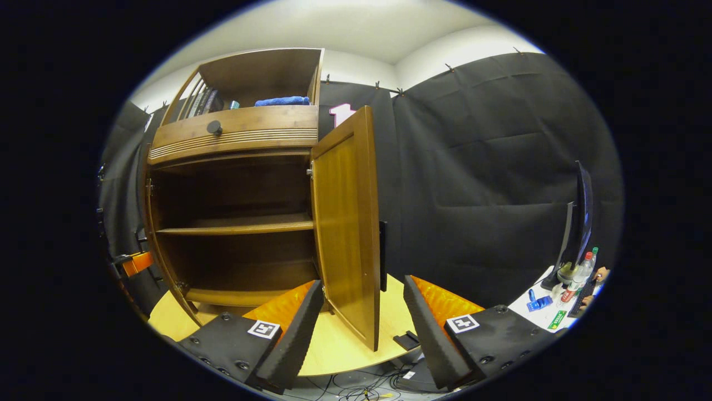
Prompt: how far away is the shoe cabinet near (233, 133) from the camera in this shot
1) 26.4 cm
2) 12.1 cm
3) 5.5 cm
Response: 2) 12.1 cm

Prompt: I'd like the distance from the camera to the spot at (434, 135).
1) 25.7 cm
2) 36.3 cm
Response: 2) 36.3 cm

Prompt: What is the direct line distance between the shoe cabinet near (233, 133) and the spot at (281, 110)?
1) 5.3 cm
2) 8.3 cm
Response: 1) 5.3 cm

Prompt: Under 20 cm from the camera, the spot at (442, 190)?
1) No
2) Yes
Response: 1) No

Prompt: From the camera, how far is the spot at (281, 110)?
1) 14.0 cm
2) 27.4 cm
Response: 1) 14.0 cm

Prompt: Can you measure the spot at (442, 190) to the spot at (421, 87)?
1) 7.5 cm
2) 19.8 cm
3) 32.3 cm
4) 12.2 cm
Response: 3) 32.3 cm

Prompt: In this picture, how far from the camera is the spot at (237, 176)?
1) 24.6 cm
2) 52.5 cm
Response: 1) 24.6 cm

Prompt: Which is at a greater distance from the camera, the spot at (387, 117) or the spot at (394, 279)?
1) the spot at (387, 117)
2) the spot at (394, 279)
Response: 1) the spot at (387, 117)

